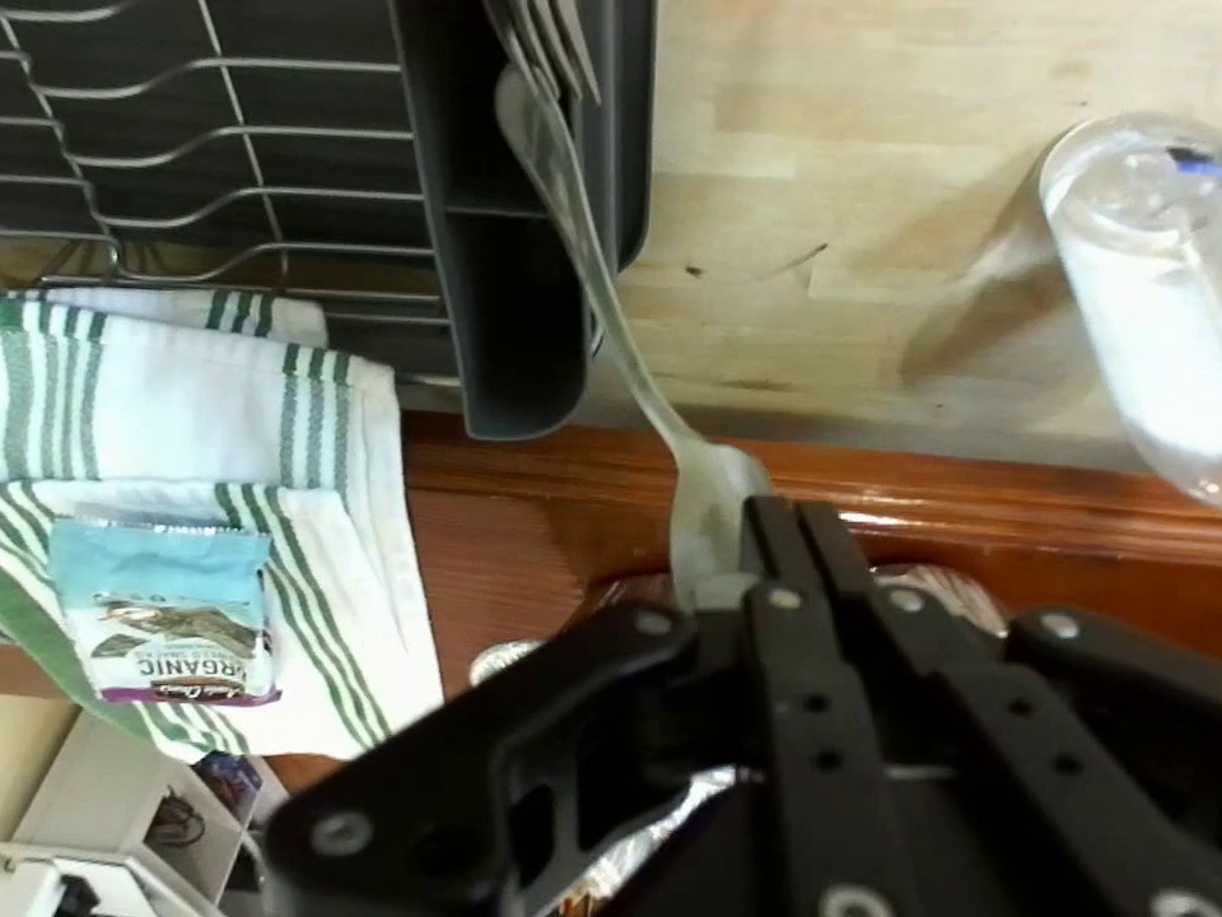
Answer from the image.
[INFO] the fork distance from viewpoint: 27 centimetres
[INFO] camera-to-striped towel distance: 42 centimetres
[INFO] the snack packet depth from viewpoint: 43 centimetres
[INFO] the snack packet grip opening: 9 centimetres
